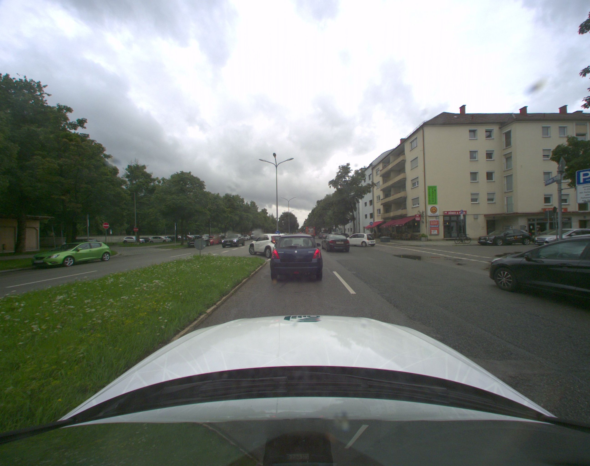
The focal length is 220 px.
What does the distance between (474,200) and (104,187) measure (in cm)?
3960

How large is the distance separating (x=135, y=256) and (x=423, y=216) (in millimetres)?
32583

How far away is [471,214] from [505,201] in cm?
471

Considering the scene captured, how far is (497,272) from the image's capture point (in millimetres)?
6007

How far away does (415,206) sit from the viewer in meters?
31.2

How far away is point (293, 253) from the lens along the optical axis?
22.4 feet

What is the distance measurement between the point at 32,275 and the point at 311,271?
13.1m

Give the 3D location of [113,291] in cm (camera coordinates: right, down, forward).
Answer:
(-381, 121, 452)

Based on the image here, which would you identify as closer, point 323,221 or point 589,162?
point 589,162

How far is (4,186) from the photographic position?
12.0 meters

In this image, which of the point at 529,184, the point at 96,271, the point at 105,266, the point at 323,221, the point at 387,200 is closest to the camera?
the point at 96,271

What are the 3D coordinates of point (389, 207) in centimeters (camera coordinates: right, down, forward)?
(1737, -457, 4256)

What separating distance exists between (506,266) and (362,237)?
18013mm

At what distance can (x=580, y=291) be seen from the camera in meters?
4.23

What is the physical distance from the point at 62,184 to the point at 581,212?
169ft

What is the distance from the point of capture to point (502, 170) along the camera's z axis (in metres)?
28.3

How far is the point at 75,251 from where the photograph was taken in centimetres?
1375

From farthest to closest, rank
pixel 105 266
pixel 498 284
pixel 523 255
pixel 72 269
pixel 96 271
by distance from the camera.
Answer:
pixel 105 266 > pixel 72 269 > pixel 96 271 > pixel 498 284 > pixel 523 255

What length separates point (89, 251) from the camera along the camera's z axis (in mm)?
14581

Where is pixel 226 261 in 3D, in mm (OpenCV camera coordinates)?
(-3208, 1286, 9690)

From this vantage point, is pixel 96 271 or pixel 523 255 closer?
pixel 523 255

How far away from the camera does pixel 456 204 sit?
28.2 meters

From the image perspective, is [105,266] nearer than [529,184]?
Yes
